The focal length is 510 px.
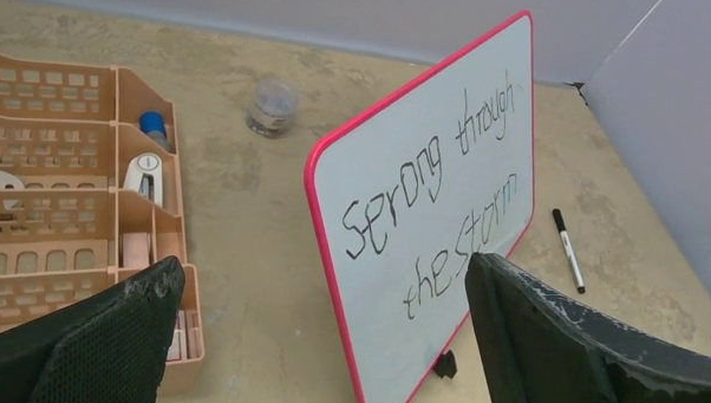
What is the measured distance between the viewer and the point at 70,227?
490 mm

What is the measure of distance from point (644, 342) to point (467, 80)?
1.395 ft

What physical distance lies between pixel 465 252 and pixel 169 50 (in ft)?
1.61

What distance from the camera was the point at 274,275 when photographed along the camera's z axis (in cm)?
56.0

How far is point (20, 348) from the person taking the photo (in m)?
0.08

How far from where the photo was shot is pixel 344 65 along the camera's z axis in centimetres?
82.5

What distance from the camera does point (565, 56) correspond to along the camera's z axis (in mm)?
1023

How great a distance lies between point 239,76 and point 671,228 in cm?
80.8

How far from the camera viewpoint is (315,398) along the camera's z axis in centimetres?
50.0

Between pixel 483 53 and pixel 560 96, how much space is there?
59.8 centimetres

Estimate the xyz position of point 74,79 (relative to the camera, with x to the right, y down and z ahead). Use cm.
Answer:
(-29.8, -12.9, 53.4)

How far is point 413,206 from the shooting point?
44.1cm

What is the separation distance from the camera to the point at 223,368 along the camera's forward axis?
1.591 feet

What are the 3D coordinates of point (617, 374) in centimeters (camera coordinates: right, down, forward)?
(3.7, 2.4, 7.2)

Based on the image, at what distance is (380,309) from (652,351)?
35.6 centimetres

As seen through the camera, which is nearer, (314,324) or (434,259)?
(434,259)

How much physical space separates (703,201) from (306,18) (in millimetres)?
749

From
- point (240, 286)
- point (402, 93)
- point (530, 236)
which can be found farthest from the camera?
point (530, 236)

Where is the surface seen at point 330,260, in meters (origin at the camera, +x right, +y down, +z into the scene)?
(-0.018, 0.041, 0.358)

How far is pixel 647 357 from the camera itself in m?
0.08

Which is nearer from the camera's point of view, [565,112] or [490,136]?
[490,136]

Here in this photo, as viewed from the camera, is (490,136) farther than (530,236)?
No

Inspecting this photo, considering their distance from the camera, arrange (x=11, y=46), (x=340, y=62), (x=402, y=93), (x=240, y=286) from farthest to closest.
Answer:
(x=340, y=62) → (x=11, y=46) → (x=240, y=286) → (x=402, y=93)
